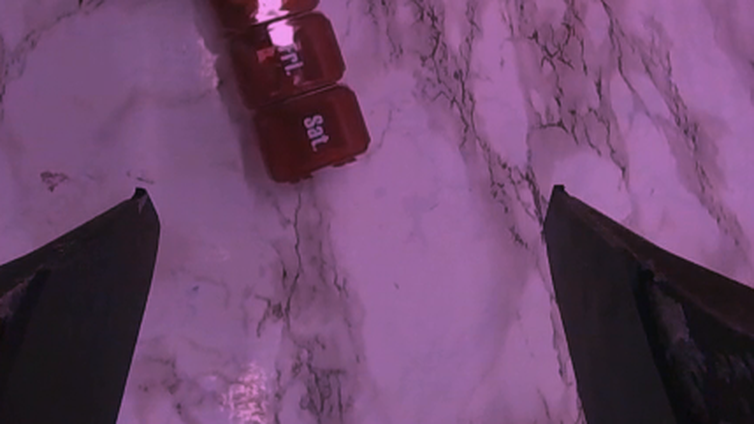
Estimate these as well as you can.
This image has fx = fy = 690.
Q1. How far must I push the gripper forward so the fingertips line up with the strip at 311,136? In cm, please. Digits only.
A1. 7.9

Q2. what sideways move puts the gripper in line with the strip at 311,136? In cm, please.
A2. 1.7 to the left

